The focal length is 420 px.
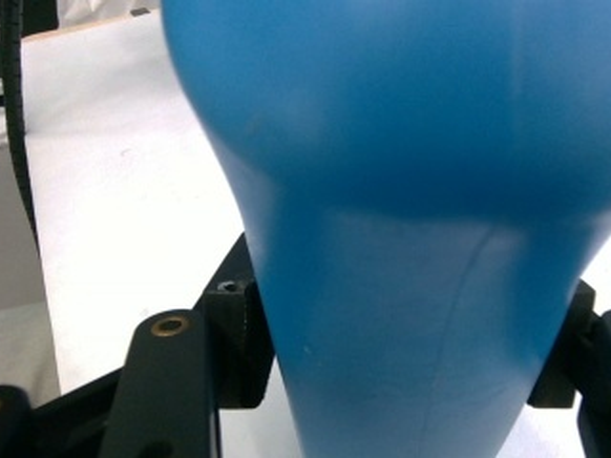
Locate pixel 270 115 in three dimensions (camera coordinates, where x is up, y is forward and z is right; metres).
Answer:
(0.011, 0.040, -0.003)

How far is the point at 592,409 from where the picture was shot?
6.6cm

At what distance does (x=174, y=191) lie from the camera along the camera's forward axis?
0.272 meters

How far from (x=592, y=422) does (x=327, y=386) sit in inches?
1.77

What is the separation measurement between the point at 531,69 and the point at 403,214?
0.017 m

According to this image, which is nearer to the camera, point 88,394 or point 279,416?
point 88,394

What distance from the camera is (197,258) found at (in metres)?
0.230

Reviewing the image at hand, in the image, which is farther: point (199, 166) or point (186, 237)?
point (199, 166)

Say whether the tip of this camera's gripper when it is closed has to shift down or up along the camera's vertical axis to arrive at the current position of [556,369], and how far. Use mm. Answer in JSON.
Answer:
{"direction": "down", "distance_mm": 20}

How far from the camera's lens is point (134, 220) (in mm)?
256

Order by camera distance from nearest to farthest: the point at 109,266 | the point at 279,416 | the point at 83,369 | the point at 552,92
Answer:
the point at 552,92, the point at 279,416, the point at 83,369, the point at 109,266

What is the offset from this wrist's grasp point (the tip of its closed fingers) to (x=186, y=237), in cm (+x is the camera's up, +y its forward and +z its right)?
(0.2, 13.1, -8.6)

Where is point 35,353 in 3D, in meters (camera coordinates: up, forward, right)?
(-0.098, 0.343, -0.210)

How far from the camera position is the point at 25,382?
0.327m

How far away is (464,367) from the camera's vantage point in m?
0.060

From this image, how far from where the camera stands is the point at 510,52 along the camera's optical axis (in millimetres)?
33

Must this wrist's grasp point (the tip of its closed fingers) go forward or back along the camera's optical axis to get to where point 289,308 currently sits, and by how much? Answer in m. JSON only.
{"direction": "back", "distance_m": 0.051}

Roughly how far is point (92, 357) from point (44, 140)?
209 mm

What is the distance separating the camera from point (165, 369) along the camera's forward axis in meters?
0.061

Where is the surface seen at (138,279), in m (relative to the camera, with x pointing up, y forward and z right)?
(-0.026, 0.223, -0.086)

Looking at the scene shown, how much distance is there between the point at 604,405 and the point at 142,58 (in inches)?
18.10

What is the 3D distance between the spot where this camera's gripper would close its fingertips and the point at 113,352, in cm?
14.3

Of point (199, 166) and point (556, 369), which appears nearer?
point (556, 369)

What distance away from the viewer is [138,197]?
0.271 m

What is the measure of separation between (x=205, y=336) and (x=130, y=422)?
0.061ft

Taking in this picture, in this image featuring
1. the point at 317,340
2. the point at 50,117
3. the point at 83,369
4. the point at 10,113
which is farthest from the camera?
the point at 50,117

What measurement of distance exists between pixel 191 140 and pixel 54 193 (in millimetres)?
94
